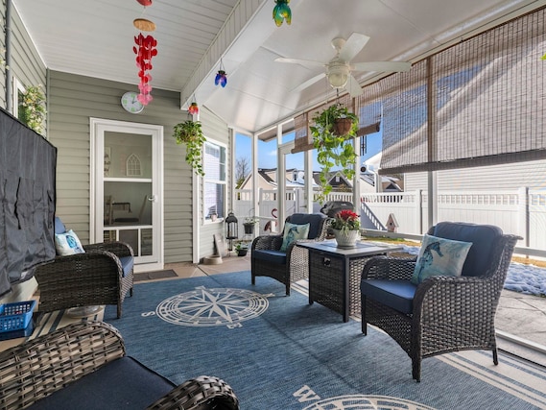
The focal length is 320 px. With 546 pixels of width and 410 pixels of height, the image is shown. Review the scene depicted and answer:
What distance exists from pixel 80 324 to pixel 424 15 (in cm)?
314

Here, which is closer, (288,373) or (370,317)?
(288,373)

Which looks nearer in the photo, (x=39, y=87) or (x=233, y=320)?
(x=233, y=320)

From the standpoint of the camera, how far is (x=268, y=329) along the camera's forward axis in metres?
2.74

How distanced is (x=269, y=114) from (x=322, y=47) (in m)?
2.26

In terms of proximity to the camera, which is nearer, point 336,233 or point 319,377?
point 319,377

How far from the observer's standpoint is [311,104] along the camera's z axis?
4.60 meters

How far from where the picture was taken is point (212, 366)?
2.19m

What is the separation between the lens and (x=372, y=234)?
149 inches

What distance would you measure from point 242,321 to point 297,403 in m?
1.25

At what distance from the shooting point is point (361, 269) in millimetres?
2958

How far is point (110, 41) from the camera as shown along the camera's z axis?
3788 mm

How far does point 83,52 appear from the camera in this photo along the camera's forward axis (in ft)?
13.4

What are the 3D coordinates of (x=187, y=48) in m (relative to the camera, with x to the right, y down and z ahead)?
(-1.02, -1.88, 3.87)

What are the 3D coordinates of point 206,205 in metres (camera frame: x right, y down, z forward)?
(-1.20, 0.00, 5.89)

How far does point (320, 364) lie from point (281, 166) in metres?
3.99

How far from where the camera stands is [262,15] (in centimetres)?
257

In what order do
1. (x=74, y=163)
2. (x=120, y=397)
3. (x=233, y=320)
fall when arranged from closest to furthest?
(x=120, y=397)
(x=233, y=320)
(x=74, y=163)

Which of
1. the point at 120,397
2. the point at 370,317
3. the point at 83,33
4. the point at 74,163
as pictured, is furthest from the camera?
the point at 74,163

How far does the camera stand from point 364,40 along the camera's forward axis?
7.49ft

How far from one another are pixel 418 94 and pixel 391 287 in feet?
6.08

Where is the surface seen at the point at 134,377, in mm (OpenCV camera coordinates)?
(-549, 688, 1296)

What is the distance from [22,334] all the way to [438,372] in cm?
316
